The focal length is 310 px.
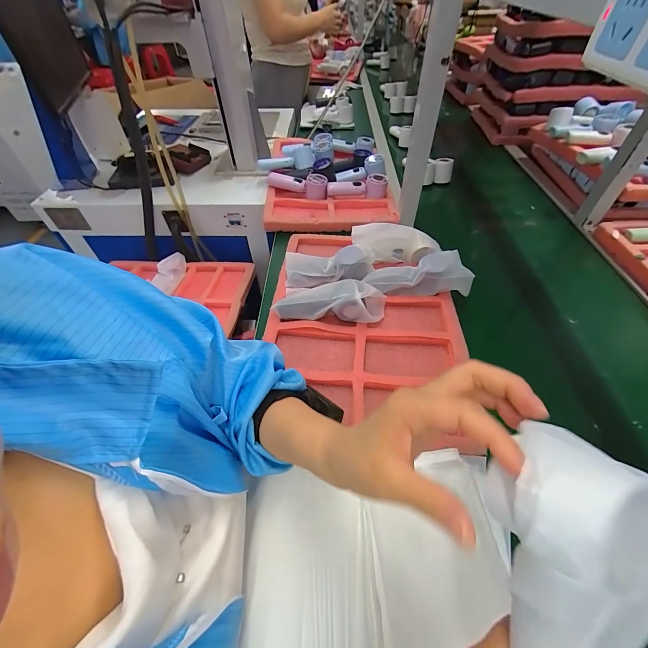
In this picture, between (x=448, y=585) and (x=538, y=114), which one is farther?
(x=538, y=114)

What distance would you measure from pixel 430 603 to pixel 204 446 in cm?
27.8

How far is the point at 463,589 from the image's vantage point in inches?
12.39

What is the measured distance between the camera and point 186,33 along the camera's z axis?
0.677 metres

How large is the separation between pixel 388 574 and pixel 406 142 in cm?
115.1

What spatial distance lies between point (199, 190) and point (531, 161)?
99.6 centimetres

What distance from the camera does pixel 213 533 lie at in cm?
26.1

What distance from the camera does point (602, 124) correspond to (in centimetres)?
77.8

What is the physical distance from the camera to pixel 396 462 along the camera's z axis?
0.627ft

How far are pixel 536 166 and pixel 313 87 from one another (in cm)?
115.1

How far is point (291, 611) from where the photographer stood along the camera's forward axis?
1.047ft

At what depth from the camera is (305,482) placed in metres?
0.388

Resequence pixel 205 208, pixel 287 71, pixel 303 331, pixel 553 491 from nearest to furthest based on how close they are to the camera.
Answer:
pixel 553 491
pixel 303 331
pixel 205 208
pixel 287 71

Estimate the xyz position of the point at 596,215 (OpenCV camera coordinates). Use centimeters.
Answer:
(61.1, -24.4, 69.0)

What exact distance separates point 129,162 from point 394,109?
1047 millimetres

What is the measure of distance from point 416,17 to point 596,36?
8.082ft

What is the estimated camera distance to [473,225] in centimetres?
130.9

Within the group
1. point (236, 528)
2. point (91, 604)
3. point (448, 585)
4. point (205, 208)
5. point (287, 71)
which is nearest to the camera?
point (91, 604)

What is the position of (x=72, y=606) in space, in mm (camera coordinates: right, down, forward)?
(-132, 148, 162)

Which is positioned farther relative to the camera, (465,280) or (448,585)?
(465,280)

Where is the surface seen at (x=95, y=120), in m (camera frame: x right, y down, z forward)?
(-0.675, -0.601, 0.910)

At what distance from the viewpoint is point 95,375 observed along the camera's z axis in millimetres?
179

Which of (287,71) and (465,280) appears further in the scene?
(287,71)
